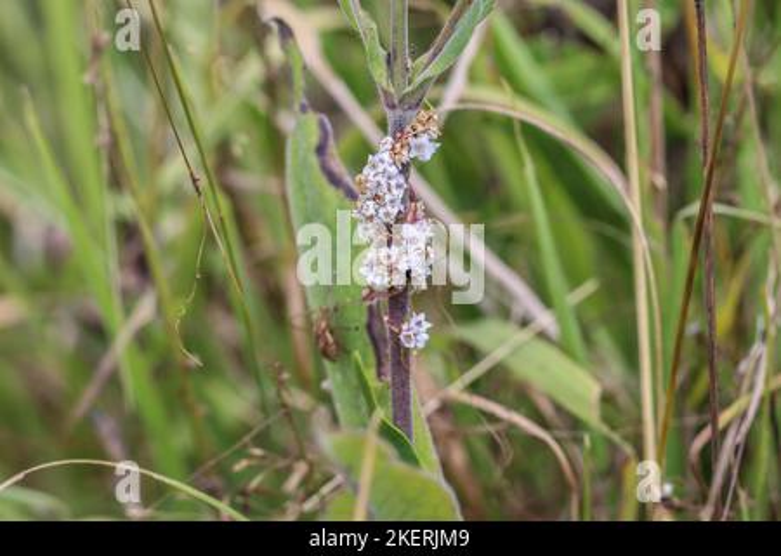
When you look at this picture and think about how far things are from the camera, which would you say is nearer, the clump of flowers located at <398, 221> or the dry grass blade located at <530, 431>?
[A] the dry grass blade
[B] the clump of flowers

B

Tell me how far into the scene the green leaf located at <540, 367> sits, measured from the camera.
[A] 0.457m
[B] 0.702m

A

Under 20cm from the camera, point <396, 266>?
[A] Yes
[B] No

B

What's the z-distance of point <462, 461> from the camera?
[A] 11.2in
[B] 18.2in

B

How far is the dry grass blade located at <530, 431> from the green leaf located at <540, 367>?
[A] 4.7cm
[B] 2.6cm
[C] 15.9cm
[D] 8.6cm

A

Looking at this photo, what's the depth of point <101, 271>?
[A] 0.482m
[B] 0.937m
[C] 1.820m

A

